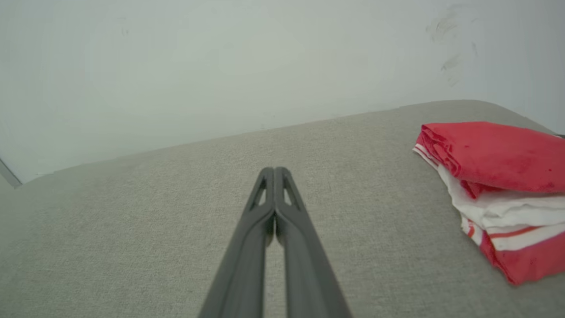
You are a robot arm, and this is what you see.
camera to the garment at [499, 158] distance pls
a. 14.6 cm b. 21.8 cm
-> b.
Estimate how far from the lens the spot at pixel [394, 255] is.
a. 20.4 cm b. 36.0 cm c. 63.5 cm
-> a.
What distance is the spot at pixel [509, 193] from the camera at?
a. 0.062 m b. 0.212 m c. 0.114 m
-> b.
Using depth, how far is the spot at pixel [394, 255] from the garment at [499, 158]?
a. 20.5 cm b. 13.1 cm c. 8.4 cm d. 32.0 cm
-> b.
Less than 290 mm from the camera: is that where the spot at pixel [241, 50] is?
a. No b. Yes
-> a.
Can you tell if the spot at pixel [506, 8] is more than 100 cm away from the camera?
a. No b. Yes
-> a.
